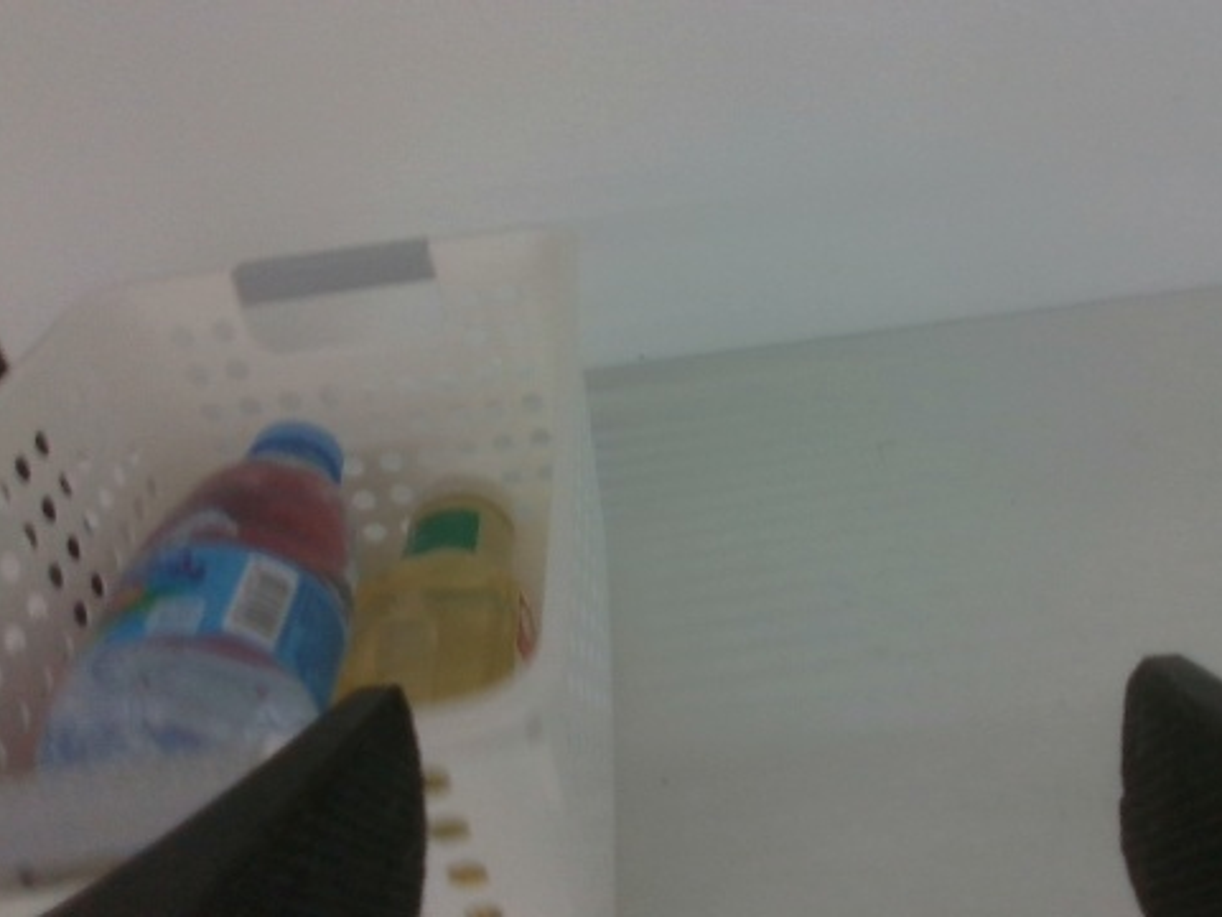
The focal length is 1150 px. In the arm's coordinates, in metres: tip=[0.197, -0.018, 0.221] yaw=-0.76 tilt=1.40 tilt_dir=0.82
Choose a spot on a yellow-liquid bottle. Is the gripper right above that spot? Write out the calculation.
Yellow-liquid bottle: at (444, 599)
Where the gripper would land: below the image
Error right in the image ≈ -0.116 m
Error up in the image ≈ 0.224 m
Image right, in the arm's axes = (cos(yaw), sin(yaw)) = (cos(-0.76), sin(-0.76)) = (0.725, -0.689)
Image up, in the arm's axes = (-sin(yaw), cos(yaw)) = (0.689, 0.725)
Move = error right × image right + error up × image up = -0.116 × (0.725, -0.689) + 0.224 × (0.689, 0.725) = (0.070, 0.242) m
New position = tip + move = (0.197, -0.018) + (0.070, 0.242) = (0.267, 0.224) m
Length of the move = √(0.070² + 0.242²) = 0.252 m
Lined up (within 0.02 m)? 0.252 ≥ 0.02, so no
